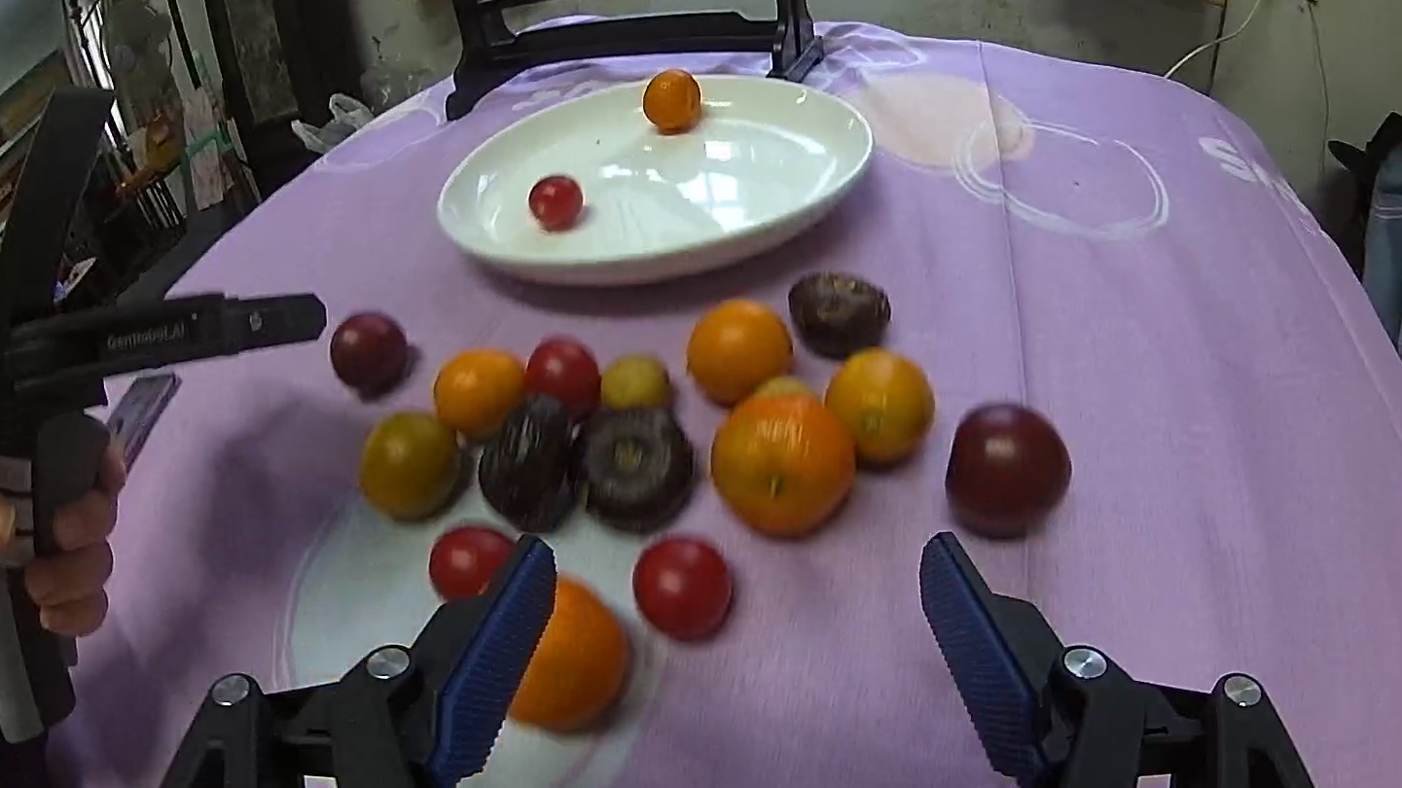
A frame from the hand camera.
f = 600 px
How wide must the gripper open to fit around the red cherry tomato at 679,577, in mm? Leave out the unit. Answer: 28
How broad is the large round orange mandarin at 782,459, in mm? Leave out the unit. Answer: 43
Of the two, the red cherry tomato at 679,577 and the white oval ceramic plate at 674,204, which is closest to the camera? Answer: red cherry tomato
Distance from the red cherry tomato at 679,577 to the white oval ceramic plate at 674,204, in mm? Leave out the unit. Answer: 231
